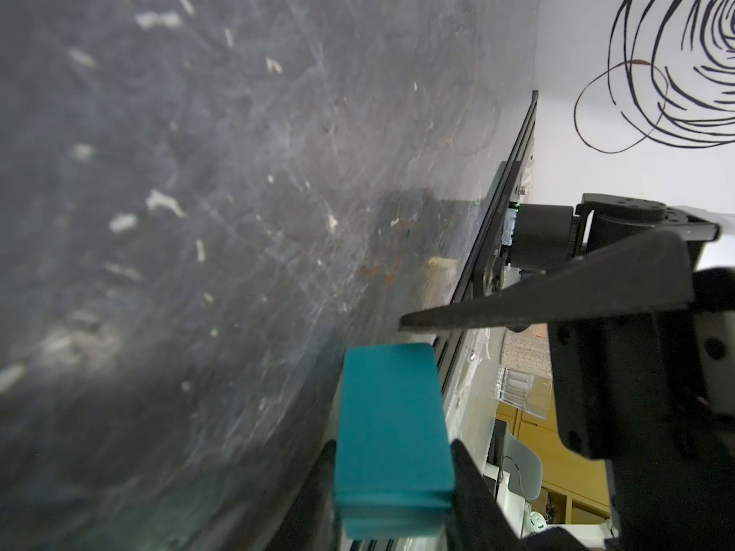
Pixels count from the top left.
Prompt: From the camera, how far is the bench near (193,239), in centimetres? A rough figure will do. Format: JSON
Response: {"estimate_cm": 6}

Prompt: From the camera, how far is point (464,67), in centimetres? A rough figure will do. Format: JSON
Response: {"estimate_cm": 17}

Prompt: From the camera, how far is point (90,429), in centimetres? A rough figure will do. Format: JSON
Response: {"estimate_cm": 5}

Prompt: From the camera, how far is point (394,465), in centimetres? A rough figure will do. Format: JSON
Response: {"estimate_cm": 7}

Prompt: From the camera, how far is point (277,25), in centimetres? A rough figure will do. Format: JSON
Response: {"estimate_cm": 6}

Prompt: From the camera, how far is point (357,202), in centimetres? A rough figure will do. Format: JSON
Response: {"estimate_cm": 10}

